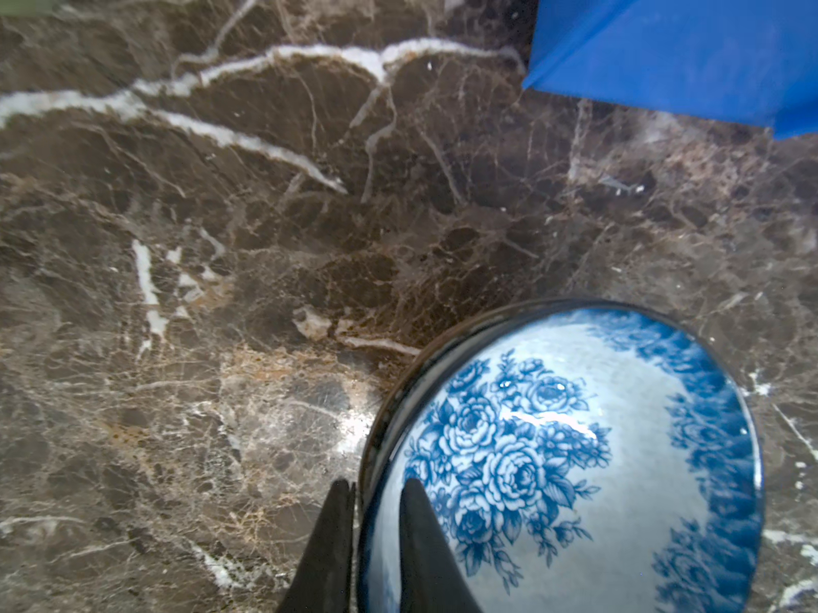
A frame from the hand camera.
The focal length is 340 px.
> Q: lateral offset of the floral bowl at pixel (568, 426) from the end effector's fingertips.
76 mm to the right
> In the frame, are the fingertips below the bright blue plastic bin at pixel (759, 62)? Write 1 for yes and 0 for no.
1
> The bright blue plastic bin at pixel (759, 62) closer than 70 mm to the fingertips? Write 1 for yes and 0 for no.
0
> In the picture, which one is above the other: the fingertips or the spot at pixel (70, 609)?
the fingertips
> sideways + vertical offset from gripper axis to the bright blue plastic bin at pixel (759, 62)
110 mm to the right / 102 mm up
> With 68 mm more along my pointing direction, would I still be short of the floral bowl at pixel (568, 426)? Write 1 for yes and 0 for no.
0
